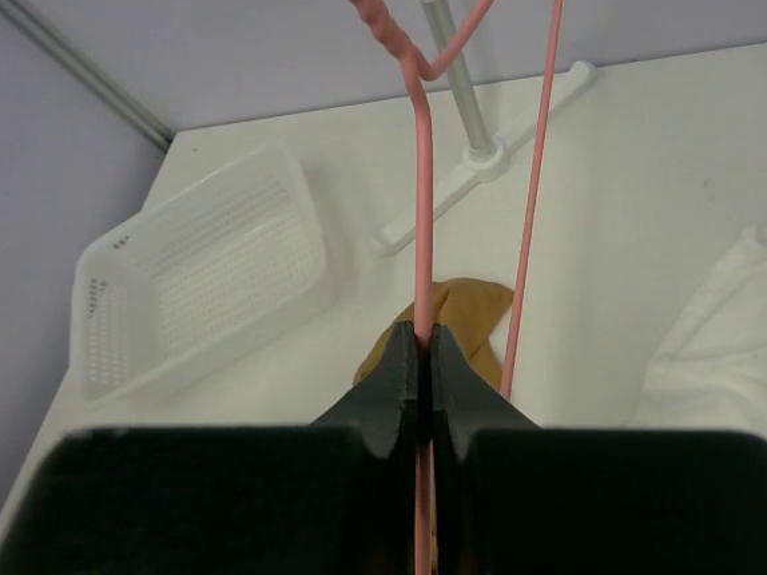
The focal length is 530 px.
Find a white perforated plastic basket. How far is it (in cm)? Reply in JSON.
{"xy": [219, 269], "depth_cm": 76.3}
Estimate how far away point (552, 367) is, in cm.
54.0
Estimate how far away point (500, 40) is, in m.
0.70
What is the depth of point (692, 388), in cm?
48.3
